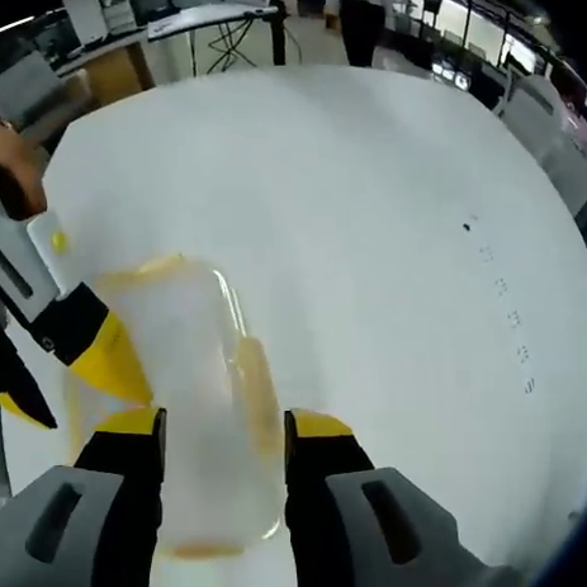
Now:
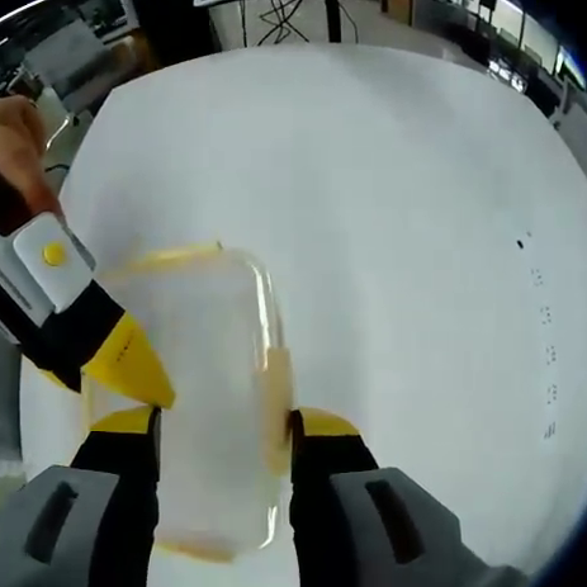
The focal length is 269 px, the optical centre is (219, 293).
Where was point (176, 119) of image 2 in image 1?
[134, 146]
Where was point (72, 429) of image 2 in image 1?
[53, 453]
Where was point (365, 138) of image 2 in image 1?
[311, 150]
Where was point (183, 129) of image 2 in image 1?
[140, 155]
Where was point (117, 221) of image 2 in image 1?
[82, 244]
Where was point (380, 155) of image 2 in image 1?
[326, 163]
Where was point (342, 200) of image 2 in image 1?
[294, 206]
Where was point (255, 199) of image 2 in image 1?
[212, 213]
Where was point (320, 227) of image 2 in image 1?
[275, 232]
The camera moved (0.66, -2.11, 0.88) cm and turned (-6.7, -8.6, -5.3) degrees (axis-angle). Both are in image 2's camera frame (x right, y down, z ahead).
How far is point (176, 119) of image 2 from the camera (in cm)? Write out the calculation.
Same point in image 1: (134, 146)
Lens distortion: too large to triangulate
Depth ≈ 31.9 cm
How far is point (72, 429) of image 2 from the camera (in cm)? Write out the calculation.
Same point in image 1: (53, 453)
Lens distortion: too large to triangulate
Depth ≈ 21.0 cm
